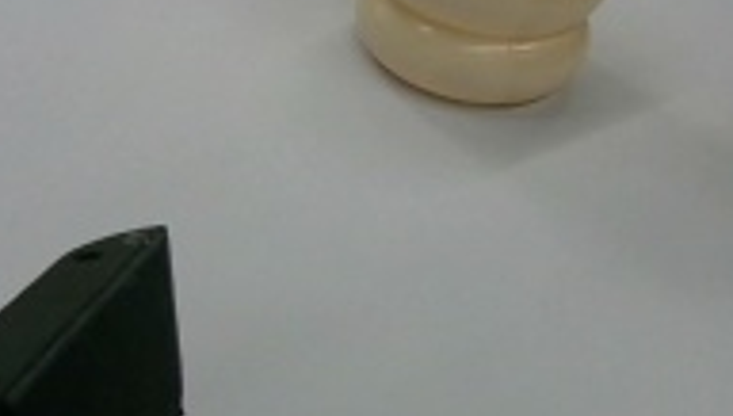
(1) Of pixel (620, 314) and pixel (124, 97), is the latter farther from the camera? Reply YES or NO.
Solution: YES
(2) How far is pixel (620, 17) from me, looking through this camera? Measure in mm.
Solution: 432
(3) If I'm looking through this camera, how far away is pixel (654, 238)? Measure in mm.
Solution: 296
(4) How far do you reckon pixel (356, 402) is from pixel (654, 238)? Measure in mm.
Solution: 135
